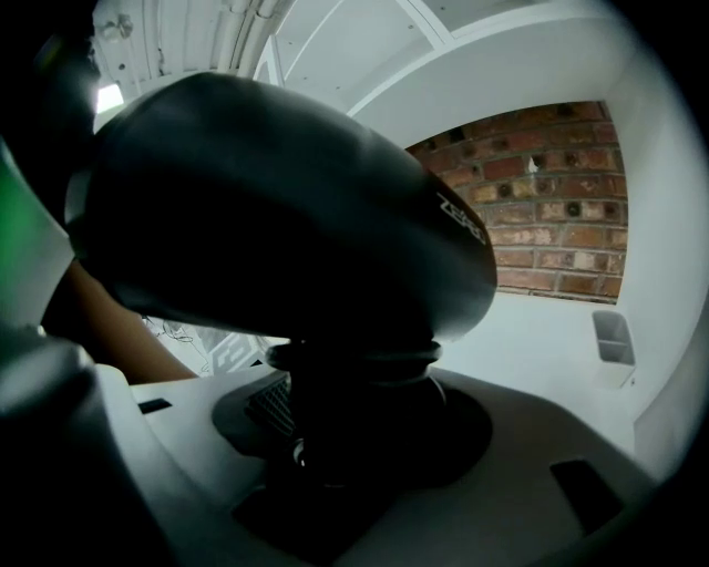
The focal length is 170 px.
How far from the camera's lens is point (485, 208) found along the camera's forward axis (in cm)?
35.9

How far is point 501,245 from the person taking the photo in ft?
1.180

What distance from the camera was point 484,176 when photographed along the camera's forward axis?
0.326 metres

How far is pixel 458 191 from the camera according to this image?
0.395 metres

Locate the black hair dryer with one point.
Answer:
(287, 209)

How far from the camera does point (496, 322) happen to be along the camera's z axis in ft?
1.080

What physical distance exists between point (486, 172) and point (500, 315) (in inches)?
14.48

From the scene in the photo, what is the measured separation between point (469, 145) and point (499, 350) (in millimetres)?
510

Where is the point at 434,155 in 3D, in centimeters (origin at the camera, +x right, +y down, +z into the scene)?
(24.6, -36.6, 39.9)

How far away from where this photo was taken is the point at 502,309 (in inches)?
13.23

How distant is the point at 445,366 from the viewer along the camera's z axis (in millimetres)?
301

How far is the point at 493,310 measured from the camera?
352 mm

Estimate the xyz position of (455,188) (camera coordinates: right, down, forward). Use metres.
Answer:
(0.296, -0.257, 0.397)
